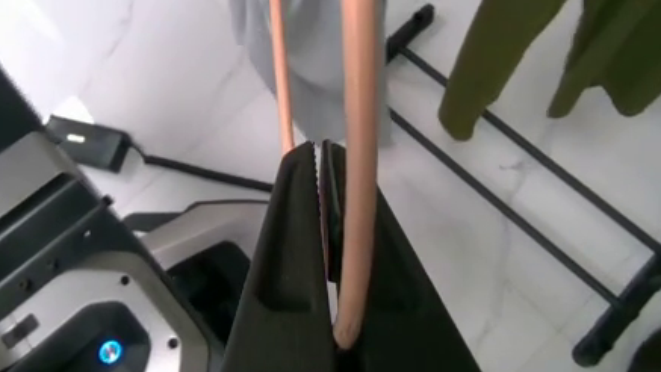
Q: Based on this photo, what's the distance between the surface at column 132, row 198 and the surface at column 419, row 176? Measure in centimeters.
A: Around 66.1 cm.
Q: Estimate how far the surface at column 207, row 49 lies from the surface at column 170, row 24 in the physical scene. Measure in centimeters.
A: Around 13.4 cm.
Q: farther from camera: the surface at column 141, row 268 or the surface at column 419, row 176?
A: The surface at column 419, row 176.
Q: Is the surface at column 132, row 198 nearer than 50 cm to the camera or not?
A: No.
